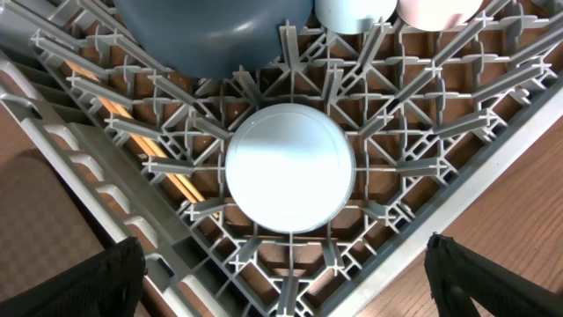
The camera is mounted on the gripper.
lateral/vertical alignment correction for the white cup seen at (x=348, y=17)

right: 2 in, up: 3 in

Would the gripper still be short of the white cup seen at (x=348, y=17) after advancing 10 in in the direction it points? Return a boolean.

false

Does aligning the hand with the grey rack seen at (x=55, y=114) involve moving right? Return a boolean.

false

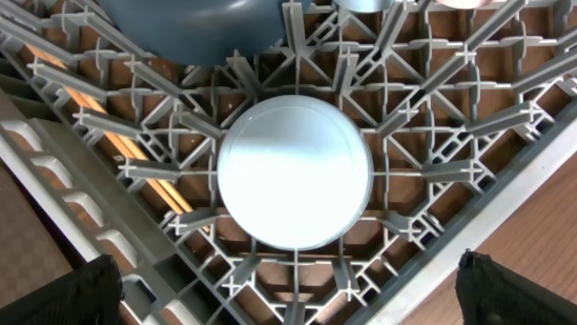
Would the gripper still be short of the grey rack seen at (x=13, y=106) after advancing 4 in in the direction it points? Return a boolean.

true

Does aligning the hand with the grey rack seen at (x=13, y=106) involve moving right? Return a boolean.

false

